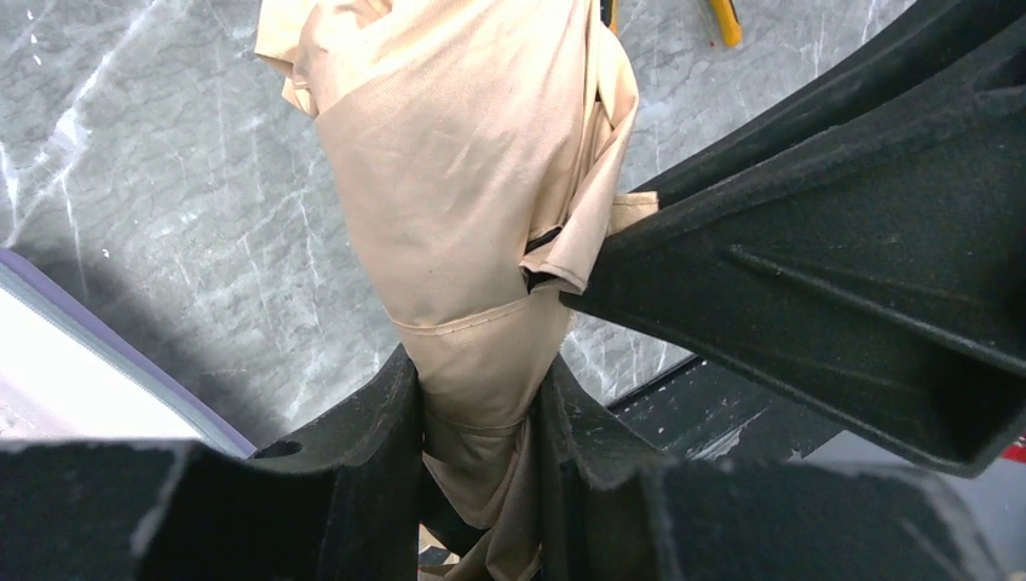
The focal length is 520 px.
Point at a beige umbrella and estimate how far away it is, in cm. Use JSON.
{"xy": [468, 96], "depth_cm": 7.8}
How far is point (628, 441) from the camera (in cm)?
8.5
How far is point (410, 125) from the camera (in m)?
0.078
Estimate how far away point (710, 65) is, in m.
0.373
